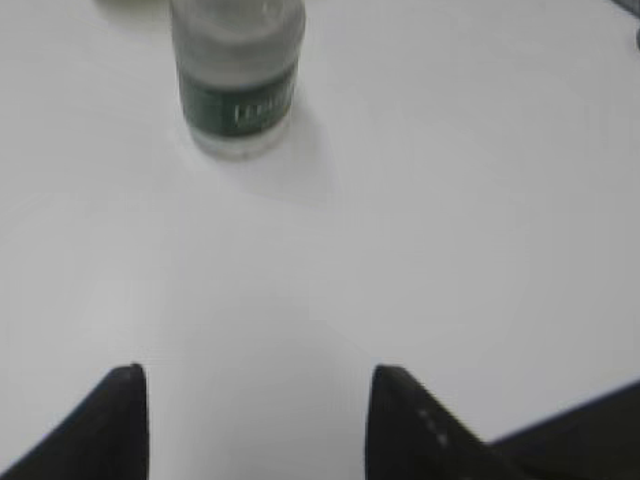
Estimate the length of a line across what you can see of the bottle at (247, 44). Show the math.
Physical span ≈ 5.4 cm
Edge pixels: (174, 44), (300, 44)
Span in pixels = 300 - 174 = 126 px
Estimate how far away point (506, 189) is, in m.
0.364
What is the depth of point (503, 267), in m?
0.348
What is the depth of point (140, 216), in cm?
35.5
